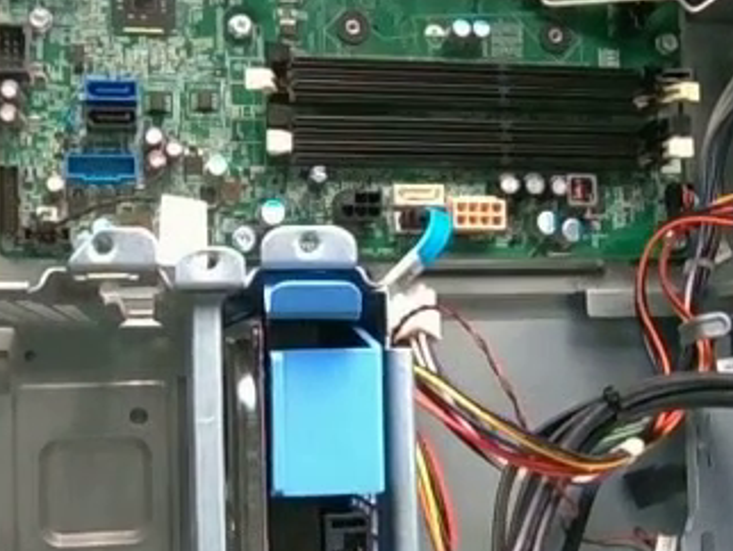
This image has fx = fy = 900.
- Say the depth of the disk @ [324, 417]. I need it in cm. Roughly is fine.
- Around 17 cm
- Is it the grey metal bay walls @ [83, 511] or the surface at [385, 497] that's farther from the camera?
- The grey metal bay walls @ [83, 511]
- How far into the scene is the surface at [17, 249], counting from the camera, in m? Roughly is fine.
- Around 0.29 m
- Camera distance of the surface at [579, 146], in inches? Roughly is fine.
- Around 13 in
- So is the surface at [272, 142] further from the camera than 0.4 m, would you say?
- No
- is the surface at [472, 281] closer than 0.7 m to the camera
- Yes
